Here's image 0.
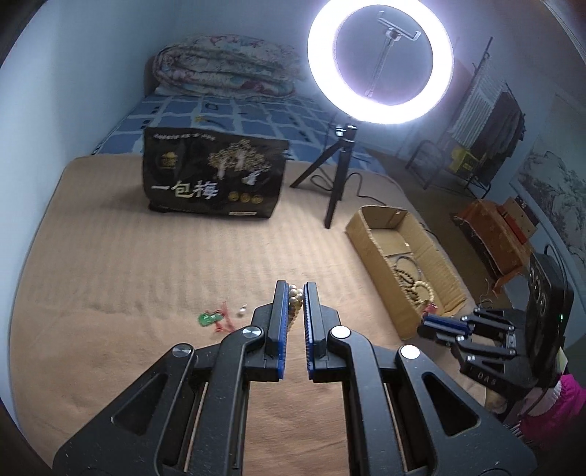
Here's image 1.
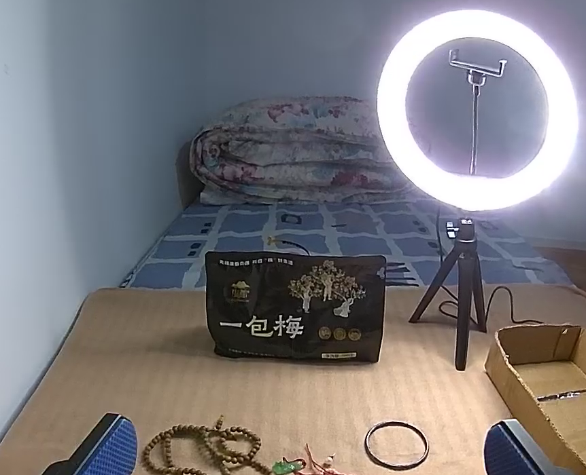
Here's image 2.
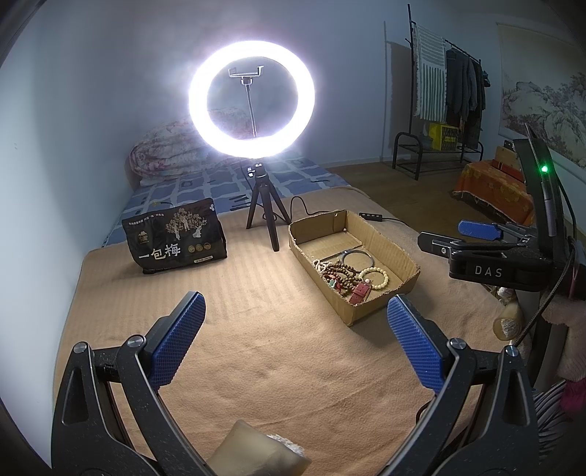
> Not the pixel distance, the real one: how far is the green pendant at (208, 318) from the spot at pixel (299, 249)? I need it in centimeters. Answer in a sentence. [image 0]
I get 19.4 cm.
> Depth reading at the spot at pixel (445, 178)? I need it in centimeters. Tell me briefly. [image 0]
220.2 cm or so.
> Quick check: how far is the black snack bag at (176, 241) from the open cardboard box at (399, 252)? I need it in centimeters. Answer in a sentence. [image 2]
That's roughly 48.9 cm.
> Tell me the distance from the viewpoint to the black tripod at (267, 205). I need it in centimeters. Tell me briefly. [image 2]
52.7 cm.
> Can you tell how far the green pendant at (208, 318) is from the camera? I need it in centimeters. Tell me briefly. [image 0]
26.0 cm, roughly.
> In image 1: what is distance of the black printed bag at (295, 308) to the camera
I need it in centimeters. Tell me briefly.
Roughly 54.8 cm from the viewpoint.
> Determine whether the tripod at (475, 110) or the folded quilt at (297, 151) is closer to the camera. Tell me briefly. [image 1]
Should be the tripod.
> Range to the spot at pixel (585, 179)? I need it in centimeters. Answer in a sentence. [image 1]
The spot at pixel (585, 179) sits about 176.3 cm away.
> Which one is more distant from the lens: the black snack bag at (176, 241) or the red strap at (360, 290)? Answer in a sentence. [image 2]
The black snack bag is more distant.
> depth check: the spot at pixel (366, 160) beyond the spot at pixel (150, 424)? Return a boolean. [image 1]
True
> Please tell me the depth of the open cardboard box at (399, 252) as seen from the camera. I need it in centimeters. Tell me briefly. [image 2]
Around 42.3 cm.
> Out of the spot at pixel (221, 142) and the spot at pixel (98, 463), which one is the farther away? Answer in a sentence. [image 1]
The spot at pixel (221, 142) is deeper.
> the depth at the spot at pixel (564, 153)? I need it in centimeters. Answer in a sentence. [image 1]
The depth is 45.9 cm.
